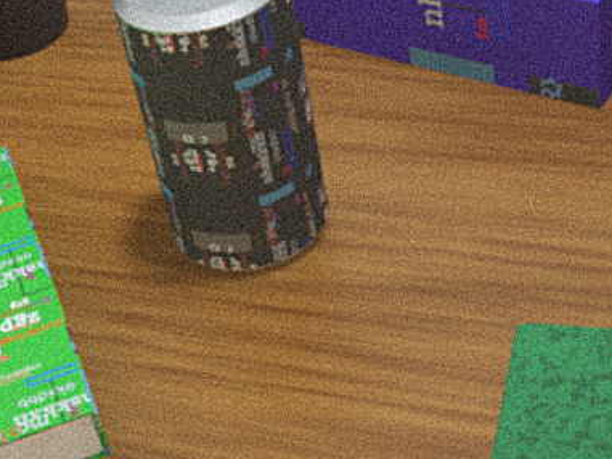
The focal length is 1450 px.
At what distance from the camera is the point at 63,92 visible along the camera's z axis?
71.2cm

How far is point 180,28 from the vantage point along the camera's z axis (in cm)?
51.2

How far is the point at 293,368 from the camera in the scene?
0.543m

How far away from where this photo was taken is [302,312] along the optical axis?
56.6 centimetres

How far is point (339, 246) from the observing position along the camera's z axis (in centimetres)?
59.3

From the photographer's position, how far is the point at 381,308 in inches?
22.08

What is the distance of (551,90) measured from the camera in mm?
645

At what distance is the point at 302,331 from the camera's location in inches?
21.94
